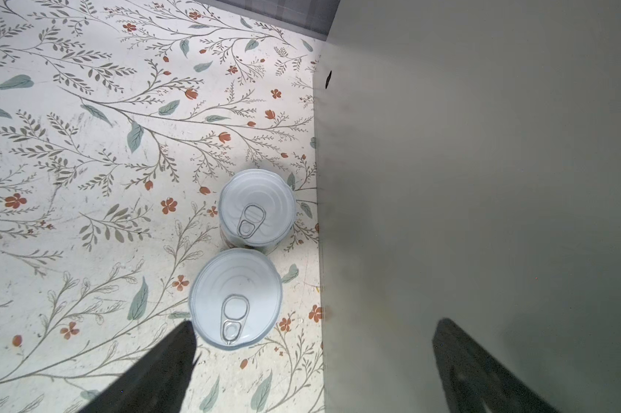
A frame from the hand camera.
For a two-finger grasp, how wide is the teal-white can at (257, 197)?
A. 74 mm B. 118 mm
A
